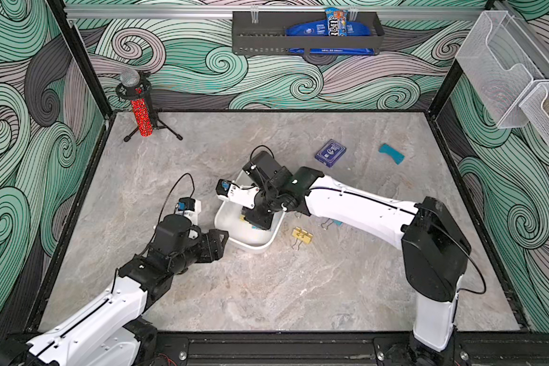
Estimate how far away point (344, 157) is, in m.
1.106
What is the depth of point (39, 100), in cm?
91.0
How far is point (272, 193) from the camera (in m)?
0.702
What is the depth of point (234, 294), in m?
0.837
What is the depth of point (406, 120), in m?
1.213
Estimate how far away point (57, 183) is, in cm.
98.1
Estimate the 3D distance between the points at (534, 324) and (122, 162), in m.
1.183
